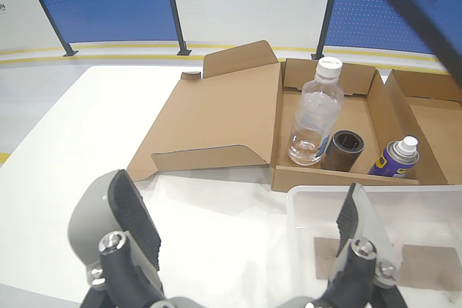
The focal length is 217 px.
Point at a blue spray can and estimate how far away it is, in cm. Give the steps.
Pixel: (396, 159)
Opposite edges: (386, 177), (412, 136)
Span in the image = sqrt((412 - 386)**2 + (177 - 136)**2) = 49 px
True span ~ 6.4 cm
Depth = focal length * true span / span in the image = 217 * 6.4 / 49 = 28.3 cm
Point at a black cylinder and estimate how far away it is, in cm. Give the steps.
Pixel: (344, 150)
Opposite edges: (328, 146), (357, 159)
Span in the image = sqrt((357 - 328)**2 + (159 - 146)**2) = 32 px
True span ~ 4.8 cm
Depth = focal length * true span / span in the image = 217 * 4.8 / 32 = 32.5 cm
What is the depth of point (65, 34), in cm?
245.6
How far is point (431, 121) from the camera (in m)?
0.464
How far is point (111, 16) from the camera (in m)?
2.239
